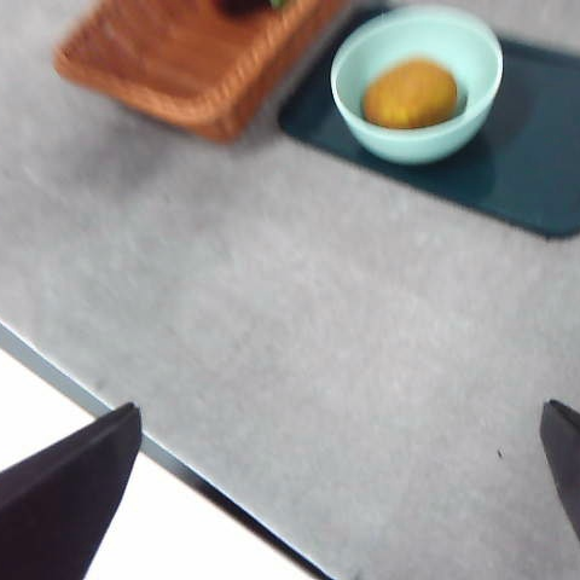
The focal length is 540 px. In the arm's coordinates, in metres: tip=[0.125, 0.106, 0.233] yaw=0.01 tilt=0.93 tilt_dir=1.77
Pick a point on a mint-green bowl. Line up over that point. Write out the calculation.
Mint-green bowl: pixel (445, 35)
Spot straight below the gripper: (431, 536)
Offset right in the image ≈ 0.040 m
Offset up in the image ≈ 0.340 m
Image right, in the arm's axes = (cos(yaw), sin(yaw)) = (cos(0.01), sin(0.01)) = (1.000, 0.010)
Image up, in the arm's axes = (-sin(yaw), cos(yaw)) = (-0.010, 1.000)
Move = offset right × image right + offset up × image up = 0.040 × (1.000, 0.010) + 0.340 × (-0.010, 1.000) = (0.037, 0.340) m
New position = tip + move = (0.125, 0.106) + (0.037, 0.340) = (0.162, 0.446) m
Length of the move = √(0.037² + 0.340²) = 0.342 m
Lined up before the move (within 0.02 m)? 0.342 ≥ 0.02, so no
